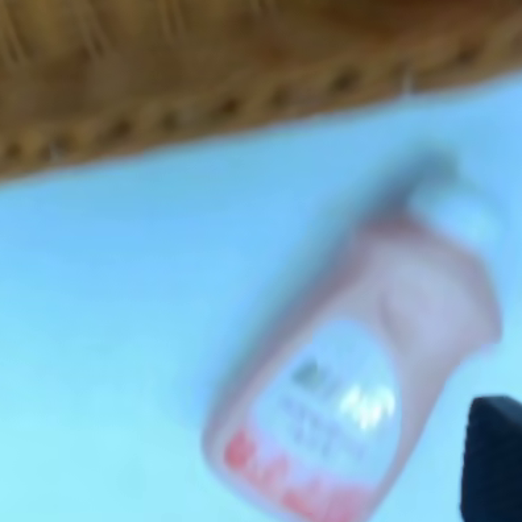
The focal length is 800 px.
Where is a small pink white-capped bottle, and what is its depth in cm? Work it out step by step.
Location: (315, 436)
Edges: (263, 507), (485, 202)
Apparent span = sqrt((485 - 263)**2 + (507 - 202)**2) = 377 px
Physical span ~ 10.5 cm
Distance from the camera = focal length * physical span / apparent span = 800 * 10.5 / 377 = 22.3 cm
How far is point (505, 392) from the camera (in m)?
0.263
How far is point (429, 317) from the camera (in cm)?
21.4
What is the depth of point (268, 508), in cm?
22.7
